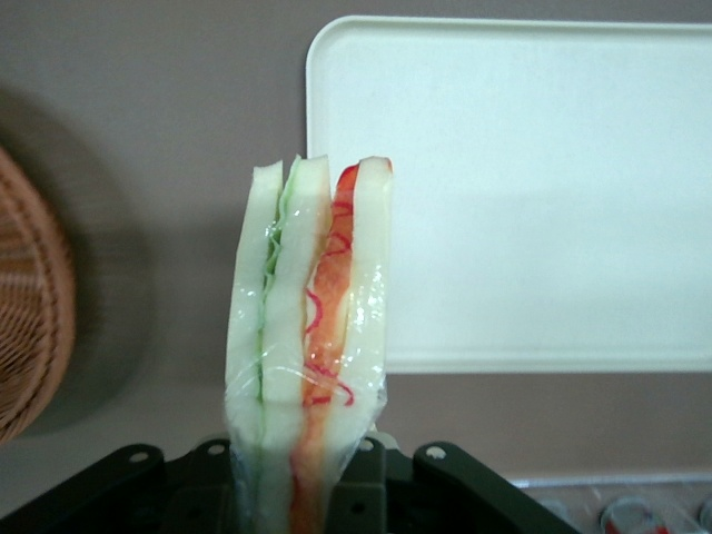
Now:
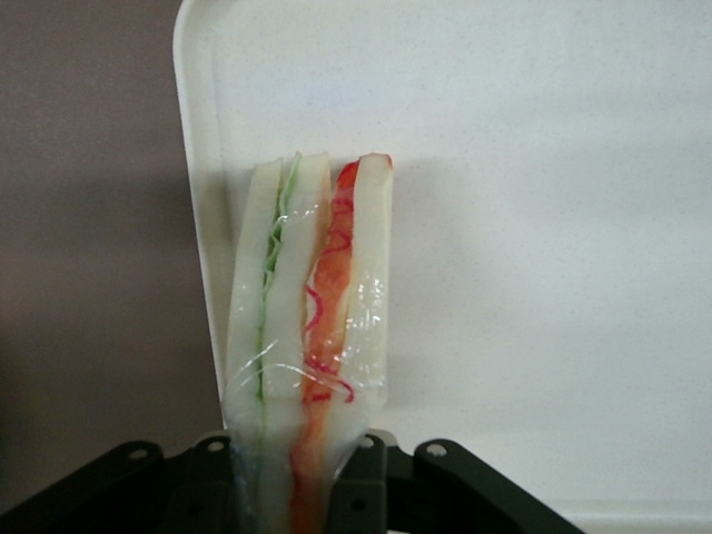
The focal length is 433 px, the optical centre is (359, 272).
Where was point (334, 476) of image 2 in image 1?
on the gripper
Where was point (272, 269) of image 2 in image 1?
moved
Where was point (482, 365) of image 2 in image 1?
[466, 255]
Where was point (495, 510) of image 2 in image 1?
on the gripper
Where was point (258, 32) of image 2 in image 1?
[349, 55]
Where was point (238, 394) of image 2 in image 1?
moved
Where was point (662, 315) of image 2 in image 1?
[568, 225]
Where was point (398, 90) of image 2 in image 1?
[424, 90]
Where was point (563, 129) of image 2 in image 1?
[511, 115]
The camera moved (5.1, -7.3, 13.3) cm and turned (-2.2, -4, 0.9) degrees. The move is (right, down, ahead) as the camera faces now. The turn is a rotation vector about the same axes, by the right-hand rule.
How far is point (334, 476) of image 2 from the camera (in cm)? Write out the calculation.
Match in image 1: it moves with the camera, so can't triangulate
Depth by eye ≈ 10.0 cm
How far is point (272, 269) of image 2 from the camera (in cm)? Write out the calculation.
Match in image 1: it moved, so can't triangulate
Depth by eye ≈ 12.5 cm
